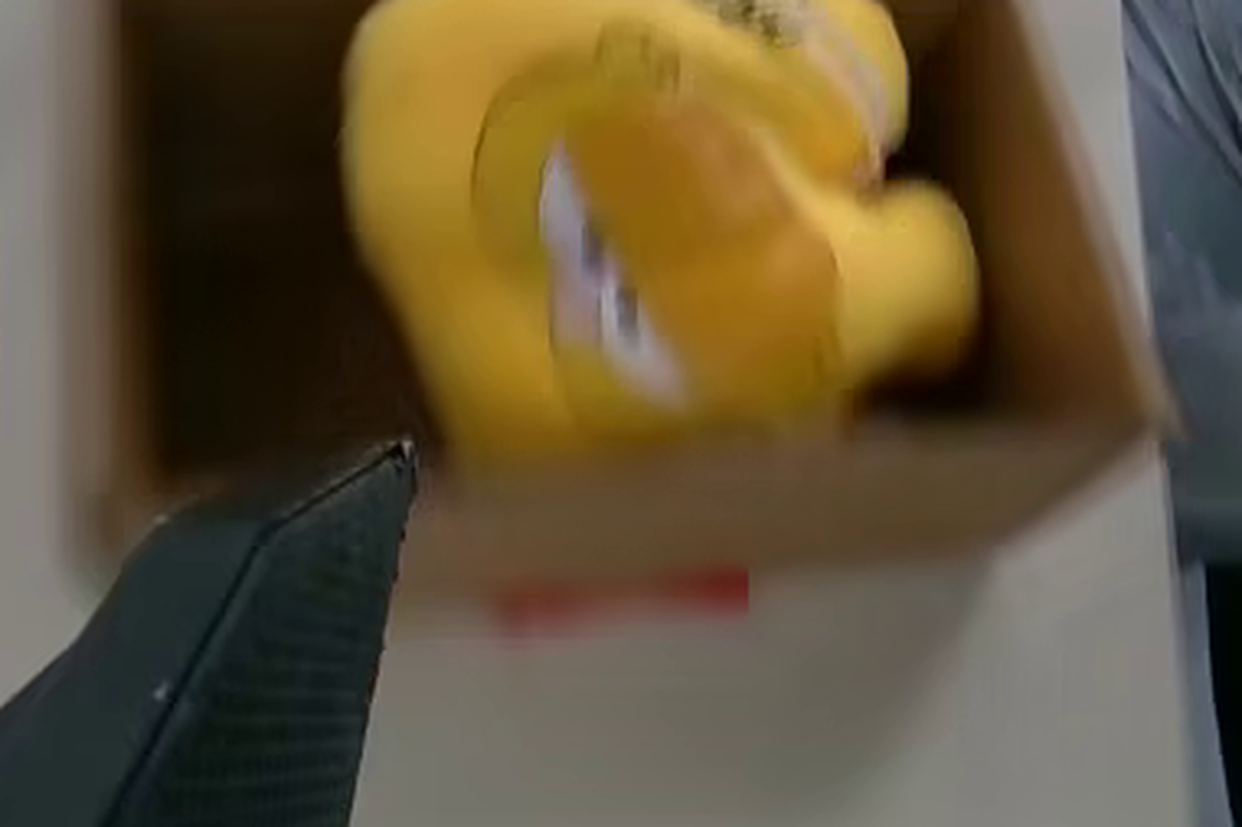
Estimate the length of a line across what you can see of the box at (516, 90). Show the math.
Real span ≈ 15.4 cm
Edges: (76, 104), (1049, 74)
Span in the image = √((1049 − 76)² + (104 − 74)²) = 973 px
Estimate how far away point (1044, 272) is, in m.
0.224
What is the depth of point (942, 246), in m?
0.219
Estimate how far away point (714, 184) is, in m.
0.192
